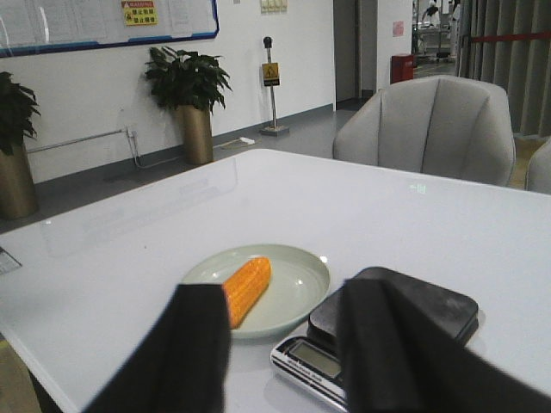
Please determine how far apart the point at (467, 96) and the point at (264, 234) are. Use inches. Close to 28.9 in.
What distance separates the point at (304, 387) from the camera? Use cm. The point at (304, 387) sits about 39.0 cm away.
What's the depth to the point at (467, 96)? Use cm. Its depth is about 112.3 cm.
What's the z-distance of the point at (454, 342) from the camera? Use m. It's roughly 0.084 m from the lens.
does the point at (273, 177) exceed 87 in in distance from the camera no
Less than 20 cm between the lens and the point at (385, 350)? yes
